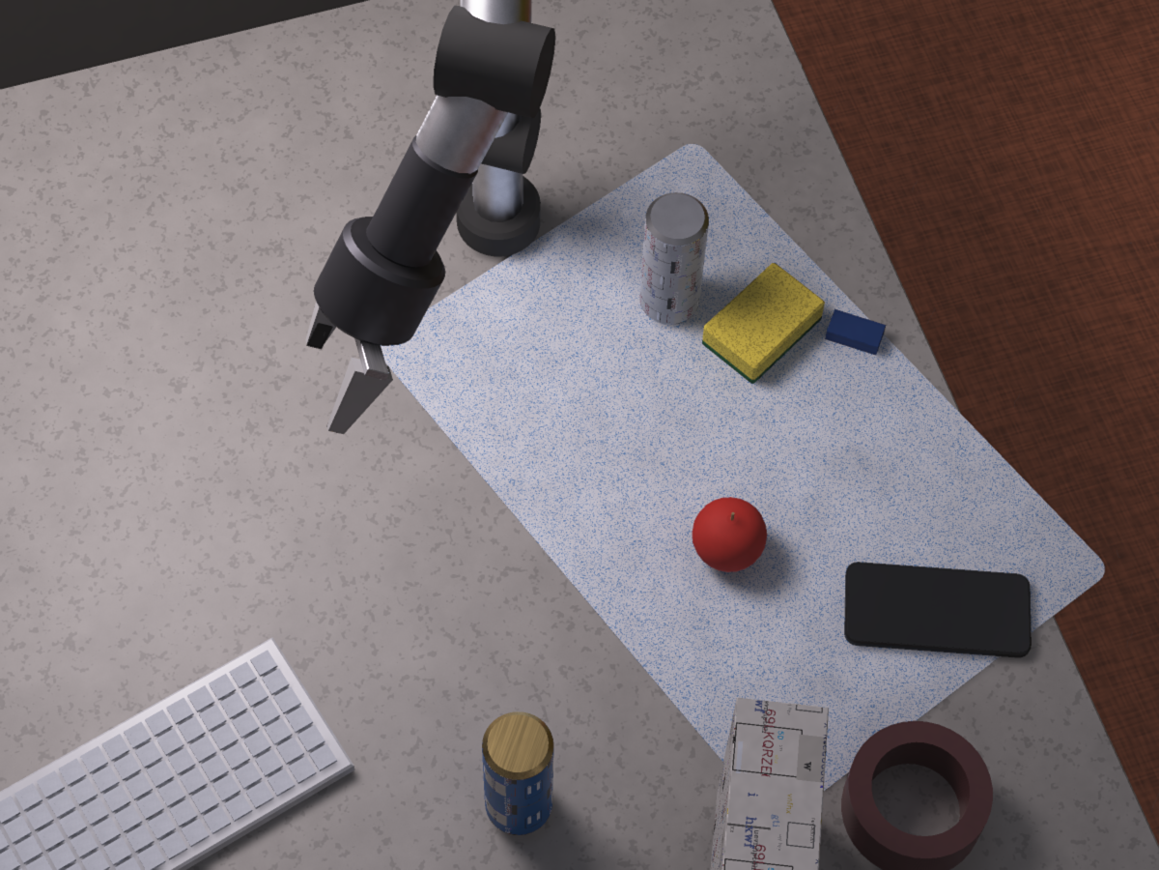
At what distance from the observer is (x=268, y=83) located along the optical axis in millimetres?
2158

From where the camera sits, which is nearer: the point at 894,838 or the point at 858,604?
the point at 894,838

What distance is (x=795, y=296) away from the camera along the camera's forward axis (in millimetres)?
2022

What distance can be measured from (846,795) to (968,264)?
1.14 m

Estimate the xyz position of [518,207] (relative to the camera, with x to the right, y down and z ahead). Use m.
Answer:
(-0.054, -0.200, 2.042)

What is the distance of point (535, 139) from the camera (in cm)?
197.8

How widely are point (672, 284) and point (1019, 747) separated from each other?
48.0 centimetres

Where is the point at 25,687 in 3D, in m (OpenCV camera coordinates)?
(-0.445, 0.203, 1.868)

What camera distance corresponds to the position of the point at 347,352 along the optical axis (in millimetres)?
2022

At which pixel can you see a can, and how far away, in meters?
(673, 257), 1.941 meters

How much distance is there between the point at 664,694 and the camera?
1.88 metres

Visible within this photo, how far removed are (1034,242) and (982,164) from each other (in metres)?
0.12

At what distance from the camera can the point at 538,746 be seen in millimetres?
1711

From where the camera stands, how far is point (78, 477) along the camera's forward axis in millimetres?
1960

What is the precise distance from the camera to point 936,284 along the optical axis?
109.65 inches

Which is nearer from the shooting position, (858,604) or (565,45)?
(858,604)

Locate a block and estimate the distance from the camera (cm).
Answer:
[855,332], 202.3 cm

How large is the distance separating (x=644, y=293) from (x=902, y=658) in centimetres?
38.8

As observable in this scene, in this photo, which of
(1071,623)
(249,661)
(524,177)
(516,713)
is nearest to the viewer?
(516,713)
